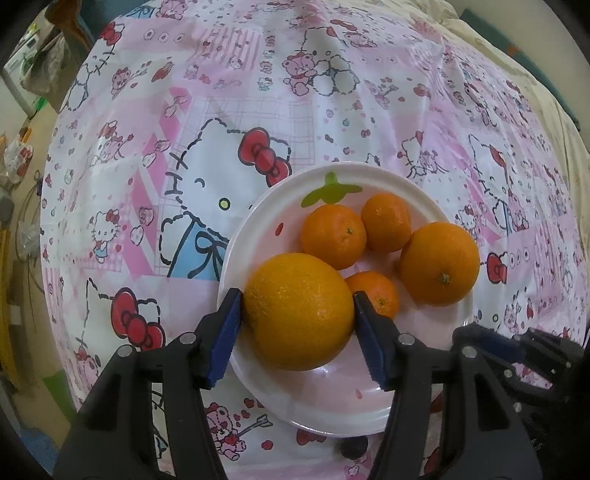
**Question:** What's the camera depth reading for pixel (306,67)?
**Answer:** Looks like 20.4 cm.

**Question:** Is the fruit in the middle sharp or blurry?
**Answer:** Fairly sharp

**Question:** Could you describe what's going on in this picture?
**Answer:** A black gripper reaches in from the bottom of the view, its two jaws on either side of an orange on a pale plate with a few other orange fruits. The plate rests on a white and pink cloth covered in Hello Kitty pictures, hearts and bows. Part of a cluttered floor shows at the left.

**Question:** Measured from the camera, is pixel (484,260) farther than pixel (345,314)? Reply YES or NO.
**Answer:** YES.

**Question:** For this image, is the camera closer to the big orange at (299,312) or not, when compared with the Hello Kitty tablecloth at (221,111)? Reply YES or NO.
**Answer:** YES.

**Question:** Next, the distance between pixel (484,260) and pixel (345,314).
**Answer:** Somewhere around 18.3 cm.

